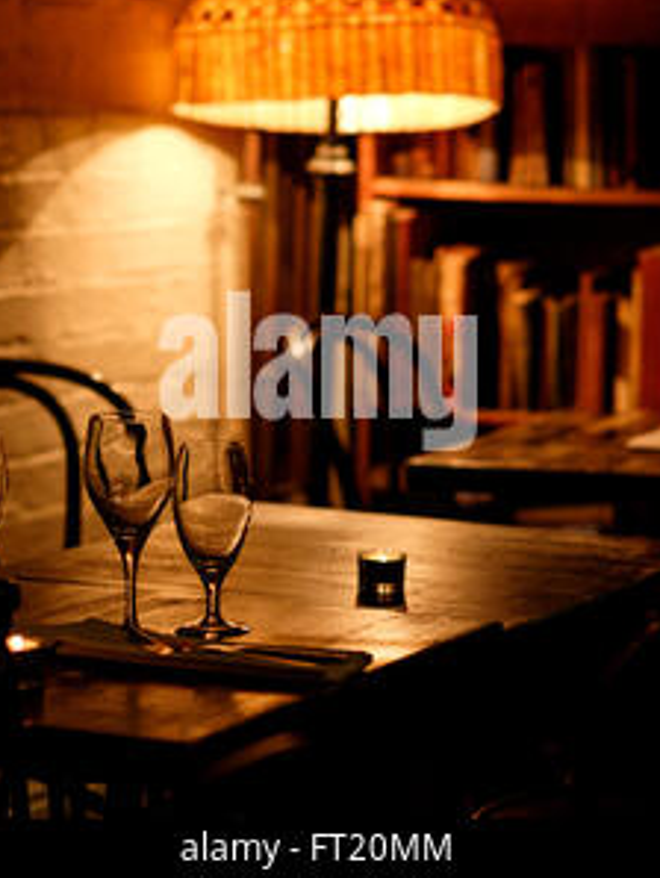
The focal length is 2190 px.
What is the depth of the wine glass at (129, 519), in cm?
203.1
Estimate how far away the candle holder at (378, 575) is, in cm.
220.5
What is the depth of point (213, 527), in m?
2.02
